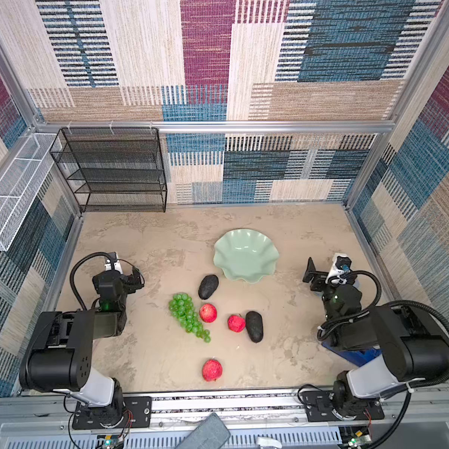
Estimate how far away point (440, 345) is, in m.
0.46
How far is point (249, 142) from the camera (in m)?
1.05
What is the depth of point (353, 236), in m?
1.13
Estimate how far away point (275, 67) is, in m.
0.84
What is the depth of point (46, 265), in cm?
103.2
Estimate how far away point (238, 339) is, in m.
0.86
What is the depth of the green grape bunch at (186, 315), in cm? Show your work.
Edges: (175, 294), (197, 336)
Physical size ≈ 14.7 cm
Size in the image = √((197 − 175)² + (336 − 294)²) = 47 px
Focal length ≈ 280 px
Depth = focal length × physical size ÷ size in the image = 280 × 14.7 ÷ 47 = 87.6 cm
